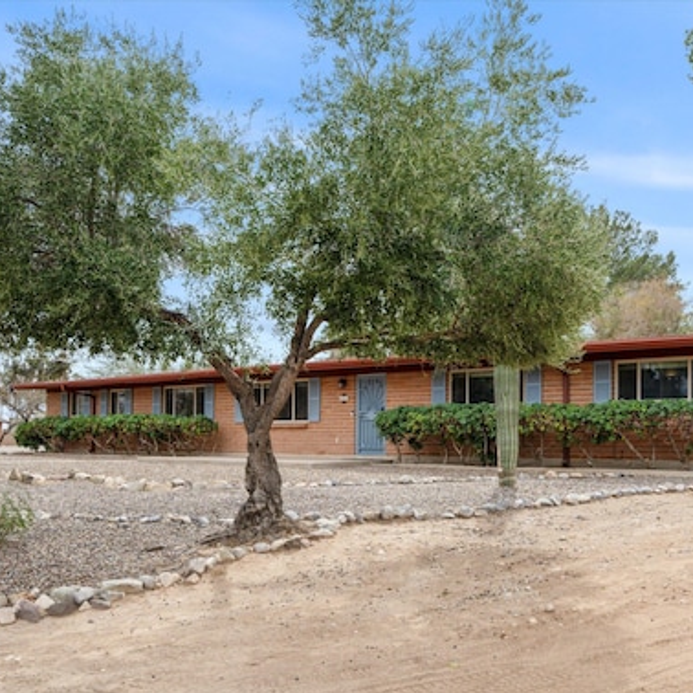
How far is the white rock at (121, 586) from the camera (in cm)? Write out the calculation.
Edges: (100, 585), (143, 585)
True span: about 29.7 cm
Span in the image = 143 - 100 = 43 px
Focal length: about 740 px
Depth = focal length * true span / span in the image = 740 * 29.7 / 43 = 511.1 cm
